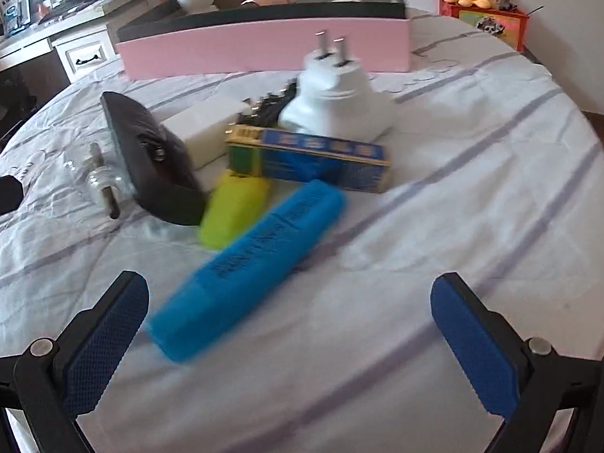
**How wide is the blue marker where the fingers would close on it? [inches] A rough figure will do. Answer in JSON.**
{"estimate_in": 1}

**Quick check: how far is the white plug seen at [337, 102] from the blue marker seen at [234, 283]? [inches] A rough figure will do. Answer in JSON.**
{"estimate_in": 4}

**closer to camera: the blue marker or the white plug seen at [337, 102]? Answer in JSON.**
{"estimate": "blue marker"}

